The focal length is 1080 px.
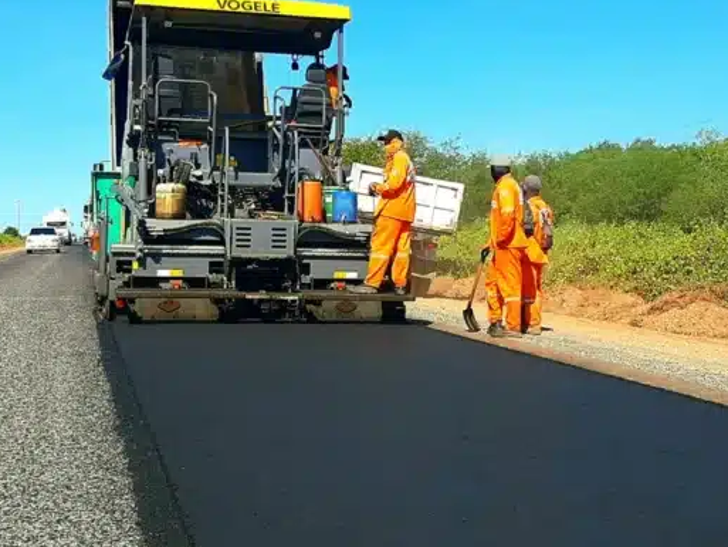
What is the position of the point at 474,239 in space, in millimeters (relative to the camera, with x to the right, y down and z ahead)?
(2877, -886, 28092)

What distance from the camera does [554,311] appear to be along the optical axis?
18524mm

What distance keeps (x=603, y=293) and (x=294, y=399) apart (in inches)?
503

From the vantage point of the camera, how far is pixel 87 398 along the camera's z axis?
7.04 metres

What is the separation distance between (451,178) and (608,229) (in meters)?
21.0

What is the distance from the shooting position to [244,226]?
11662 mm

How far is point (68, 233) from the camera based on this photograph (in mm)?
74571

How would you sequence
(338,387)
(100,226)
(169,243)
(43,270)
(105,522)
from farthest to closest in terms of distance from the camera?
(43,270), (100,226), (169,243), (338,387), (105,522)

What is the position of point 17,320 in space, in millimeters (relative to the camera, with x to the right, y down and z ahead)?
(-4226, 571, 13163)

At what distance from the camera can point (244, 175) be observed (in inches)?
484

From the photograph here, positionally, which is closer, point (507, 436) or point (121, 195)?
point (507, 436)

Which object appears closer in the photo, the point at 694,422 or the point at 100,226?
the point at 694,422

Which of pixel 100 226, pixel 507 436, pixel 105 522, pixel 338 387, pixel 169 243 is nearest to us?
pixel 105 522

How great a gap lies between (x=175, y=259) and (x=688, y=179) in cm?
3819

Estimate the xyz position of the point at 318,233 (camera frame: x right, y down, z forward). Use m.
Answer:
(-0.51, -0.44, 12.02)

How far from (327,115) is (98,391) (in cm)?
576

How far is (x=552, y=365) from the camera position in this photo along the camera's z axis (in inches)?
349

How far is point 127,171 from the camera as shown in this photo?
12.7m

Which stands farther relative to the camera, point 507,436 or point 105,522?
point 507,436

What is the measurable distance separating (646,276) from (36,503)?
1574cm

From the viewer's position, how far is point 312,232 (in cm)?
1198

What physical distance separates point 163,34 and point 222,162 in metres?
1.54

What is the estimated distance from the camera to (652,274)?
18.7m
